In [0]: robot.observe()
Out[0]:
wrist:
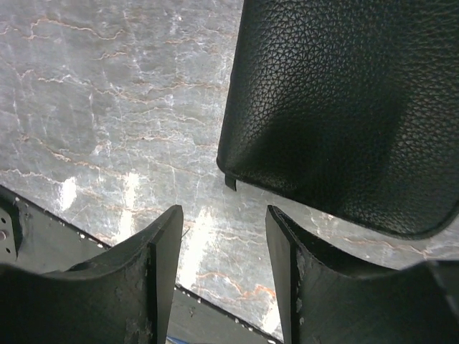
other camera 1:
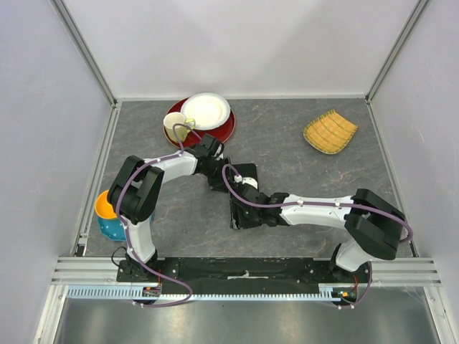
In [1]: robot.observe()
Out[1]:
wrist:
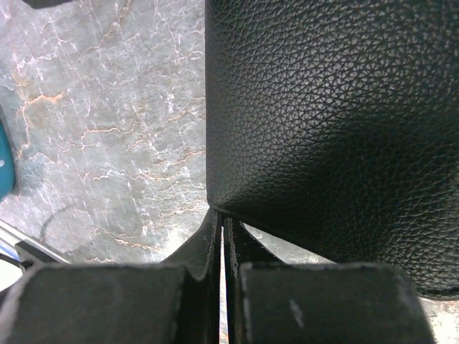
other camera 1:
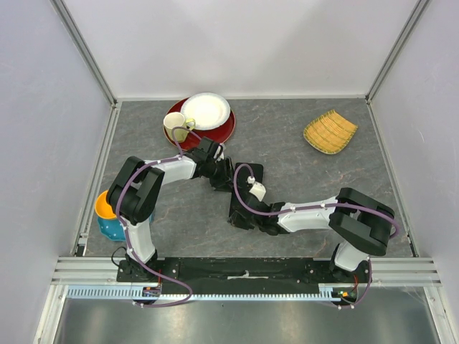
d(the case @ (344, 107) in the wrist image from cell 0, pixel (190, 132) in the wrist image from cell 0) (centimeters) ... 8.7
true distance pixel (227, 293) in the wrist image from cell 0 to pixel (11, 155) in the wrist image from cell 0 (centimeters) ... 21.2
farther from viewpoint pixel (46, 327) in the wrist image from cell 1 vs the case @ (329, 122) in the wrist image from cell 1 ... case @ (329, 122) in the wrist image from cell 1
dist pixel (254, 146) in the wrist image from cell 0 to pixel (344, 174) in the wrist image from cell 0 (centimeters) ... 4.0
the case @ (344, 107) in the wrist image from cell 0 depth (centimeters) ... 11.0
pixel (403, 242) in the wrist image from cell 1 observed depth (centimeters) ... 9.8
